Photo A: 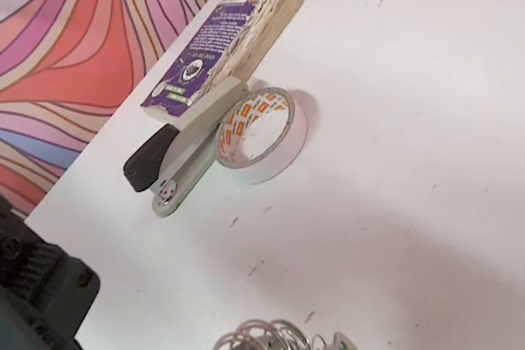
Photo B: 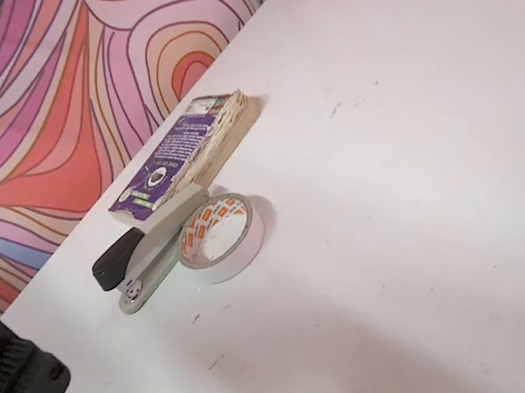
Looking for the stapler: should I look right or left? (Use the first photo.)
left
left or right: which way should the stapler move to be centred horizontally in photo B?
right
